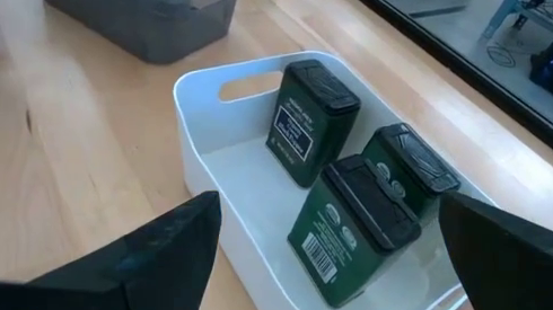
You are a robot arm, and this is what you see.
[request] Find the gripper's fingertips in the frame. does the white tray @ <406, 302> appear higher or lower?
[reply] Lower
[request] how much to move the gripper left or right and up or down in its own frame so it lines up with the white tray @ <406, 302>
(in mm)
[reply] Right: 62 millimeters, then down: 128 millimeters
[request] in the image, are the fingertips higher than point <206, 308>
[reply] Yes
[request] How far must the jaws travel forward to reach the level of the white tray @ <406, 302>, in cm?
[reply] 10 centimeters
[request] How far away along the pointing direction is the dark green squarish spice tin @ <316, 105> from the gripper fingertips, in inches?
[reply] 6 inches
